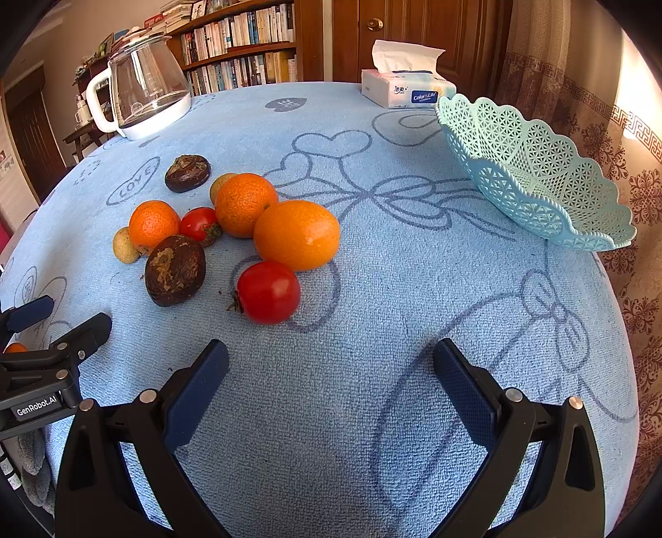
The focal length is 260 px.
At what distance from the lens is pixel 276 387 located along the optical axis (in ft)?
0.326

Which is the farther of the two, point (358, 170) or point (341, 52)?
point (341, 52)

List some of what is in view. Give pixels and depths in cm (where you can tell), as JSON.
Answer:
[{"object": "tissue box", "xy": [408, 89], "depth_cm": 27.4}, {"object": "tablecloth", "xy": [372, 290], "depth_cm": 12.8}, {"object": "glass kettle", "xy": [143, 99]}, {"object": "light blue lattice basket", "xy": [534, 174], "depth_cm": 19.9}, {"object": "red tomato", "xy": [269, 292], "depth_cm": 10.4}]

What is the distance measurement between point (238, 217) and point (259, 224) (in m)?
0.018

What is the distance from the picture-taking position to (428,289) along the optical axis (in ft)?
0.419

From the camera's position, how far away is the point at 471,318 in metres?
0.116

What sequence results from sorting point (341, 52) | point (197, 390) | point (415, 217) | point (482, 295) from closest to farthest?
point (197, 390)
point (482, 295)
point (415, 217)
point (341, 52)

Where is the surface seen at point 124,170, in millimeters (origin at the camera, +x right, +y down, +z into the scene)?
(-260, -128, 227)

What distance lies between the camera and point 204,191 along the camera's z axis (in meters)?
0.186

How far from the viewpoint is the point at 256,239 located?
0.410 feet

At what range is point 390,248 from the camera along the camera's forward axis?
0.473 feet

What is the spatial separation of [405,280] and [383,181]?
0.295ft

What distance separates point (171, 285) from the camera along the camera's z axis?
111 mm

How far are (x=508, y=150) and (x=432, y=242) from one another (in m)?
0.194

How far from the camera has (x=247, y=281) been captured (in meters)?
0.106

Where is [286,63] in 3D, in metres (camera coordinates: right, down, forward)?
(-0.185, -0.917, 0.836)

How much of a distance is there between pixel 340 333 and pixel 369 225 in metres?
0.073

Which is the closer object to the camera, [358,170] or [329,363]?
[329,363]
